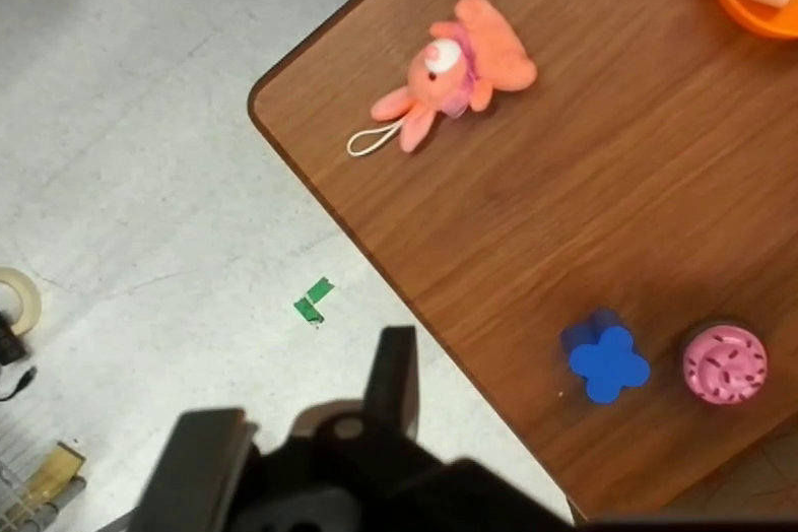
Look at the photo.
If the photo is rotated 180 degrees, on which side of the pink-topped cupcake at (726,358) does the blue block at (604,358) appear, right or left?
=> Right
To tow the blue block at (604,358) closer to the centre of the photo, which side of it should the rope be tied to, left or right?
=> Left
